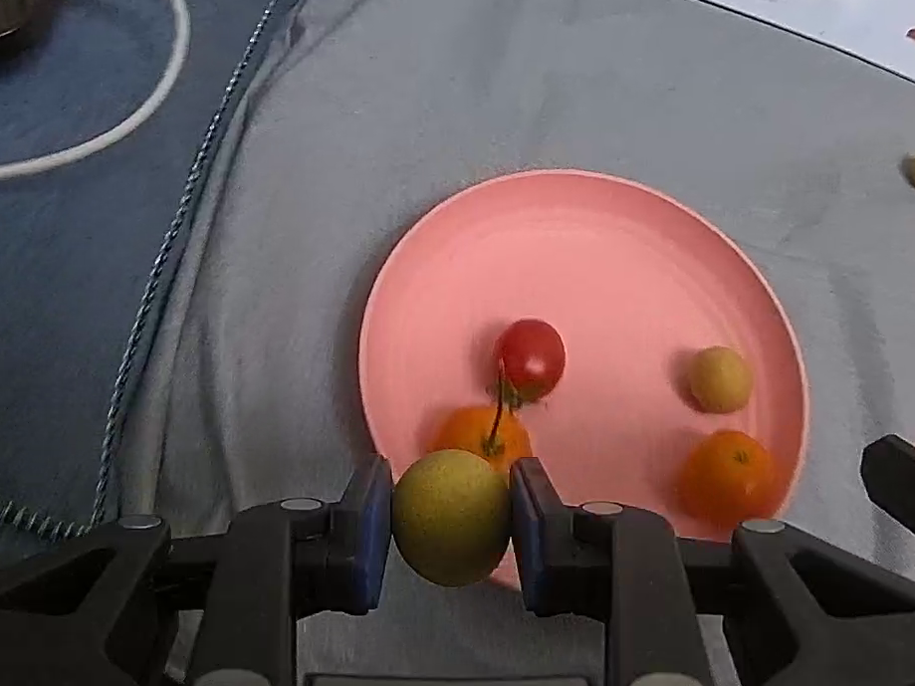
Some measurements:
Using a camera frame where z increases straight out from the lens, is the z value of the yellow fruit near column 449, row 502 smaller than that of the cherry tomato near column 532, row 358?

yes

In a NumPy image array indexed as img[row, col] with row 0 at the top, is the row index of the cherry tomato near column 532, row 358 larger than that of the yellow fruit near column 449, row 502?

no

Dragging both straight at the camera, does the yellow fruit near column 449, row 502 reach it before the cherry tomato near column 532, row 358?

yes

